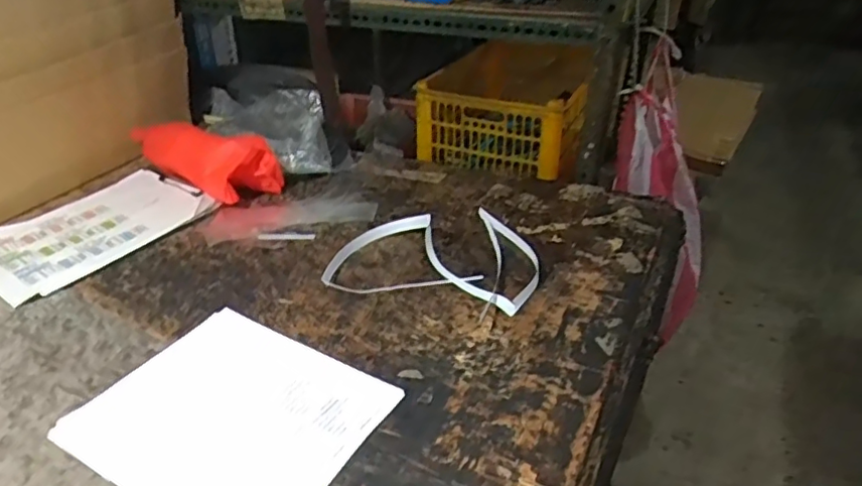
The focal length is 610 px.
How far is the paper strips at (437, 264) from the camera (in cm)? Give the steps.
Edges: (332, 258), (537, 286)
True size: about 28.7 cm
Apparent size = sqrt((537 - 332)^2 + (286 - 258)^2) = 207 px
Distance from the camera = focal length * true size / apparent size = 610 * 28.7 / 207 = 84.6 cm
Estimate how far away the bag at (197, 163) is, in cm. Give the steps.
Edges: (132, 139), (281, 166)
True size: about 26.7 cm
Apparent size = sqrt((281 - 132)^2 + (166 - 139)^2) = 151 px
Distance from the camera = focal length * true size / apparent size = 610 * 26.7 / 151 = 107.9 cm
